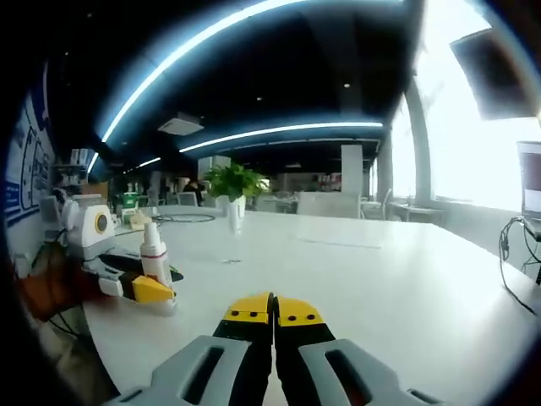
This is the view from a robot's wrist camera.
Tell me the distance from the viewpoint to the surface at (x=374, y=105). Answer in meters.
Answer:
Estimated at 2.72 m.
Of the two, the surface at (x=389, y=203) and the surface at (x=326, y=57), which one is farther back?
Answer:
The more distant is the surface at (x=389, y=203).
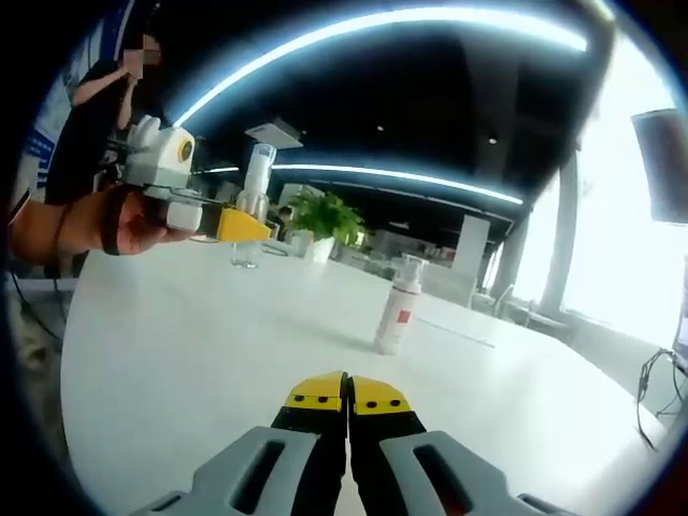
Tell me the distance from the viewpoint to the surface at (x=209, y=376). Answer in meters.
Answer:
Estimated at 0.12 m.
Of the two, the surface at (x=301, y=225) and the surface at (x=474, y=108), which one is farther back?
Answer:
The more distant is the surface at (x=474, y=108).
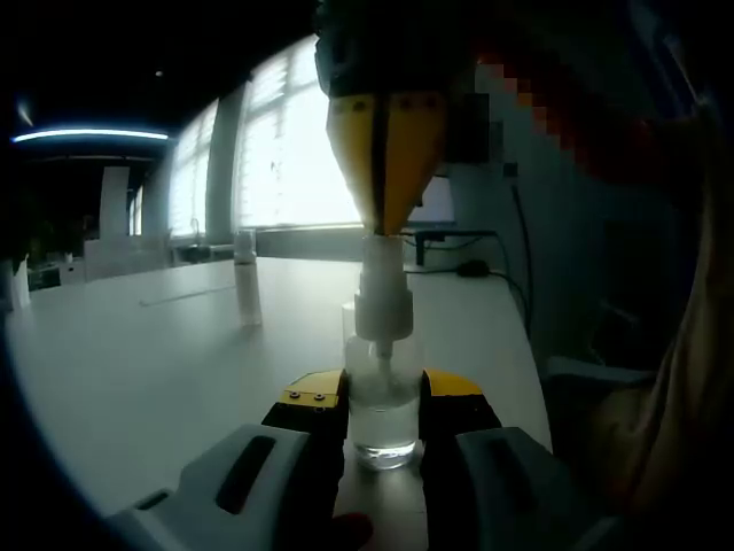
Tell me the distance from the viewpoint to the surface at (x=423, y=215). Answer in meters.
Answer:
Estimated at 1.10 m.
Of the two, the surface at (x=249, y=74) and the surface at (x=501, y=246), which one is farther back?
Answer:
The more distant is the surface at (x=249, y=74).
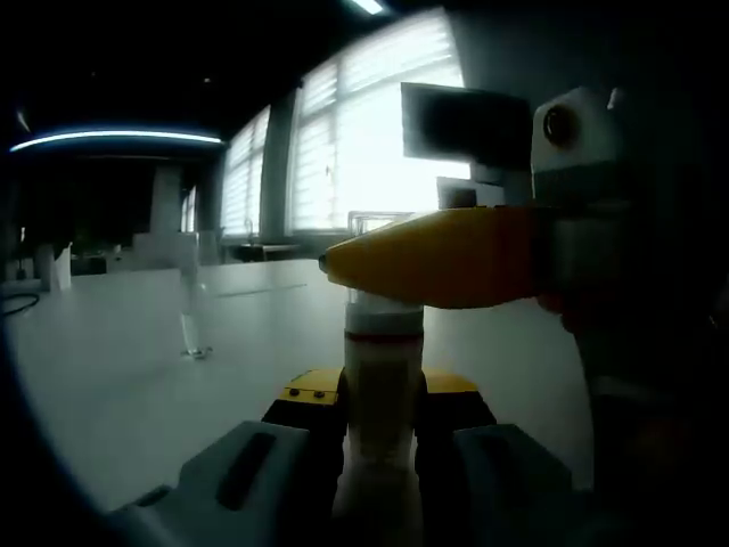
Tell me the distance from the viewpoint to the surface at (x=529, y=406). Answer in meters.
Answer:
Estimated at 0.13 m.
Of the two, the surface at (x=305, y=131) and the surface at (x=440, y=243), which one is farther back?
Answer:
The more distant is the surface at (x=305, y=131).
